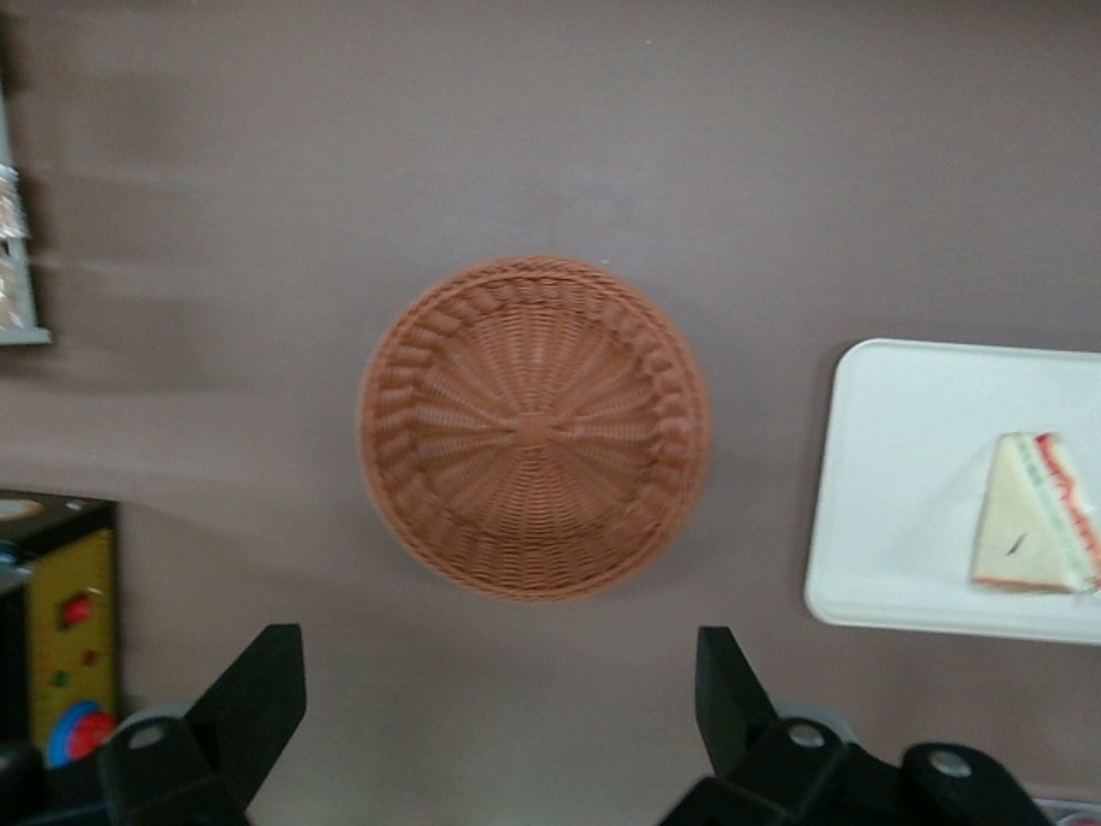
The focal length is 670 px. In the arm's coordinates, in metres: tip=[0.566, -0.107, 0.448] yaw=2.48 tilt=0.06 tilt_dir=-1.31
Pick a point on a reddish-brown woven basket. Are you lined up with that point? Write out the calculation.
Reddish-brown woven basket: at (537, 420)
Where the gripper would land: (561, 417)
Gap right in the picture ≈ -0.021 m
Gap up in the picture ≈ -0.004 m
Picture right, in the arm's axes = (cos(yaw), sin(yaw)) = (cos(2.48), sin(2.48)) = (-0.789, 0.614)
Picture up, in the arm's axes = (-sin(yaw), cos(yaw)) = (-0.614, -0.789)
Move = gap right * picture right + gap up * picture up = -0.021 * (-0.789, 0.614) + (-0.004) * (-0.614, -0.789) = (0.019, -0.010) m
Target = tip + move = (0.566, -0.107) + (0.019, -0.010) = (0.585, -0.117) m
Distance to move = sqrt(0.019^2 + (-0.010)^2) = 0.021 m
Lined up (within 0.02 m)? 0.021 >= 0.02, so no
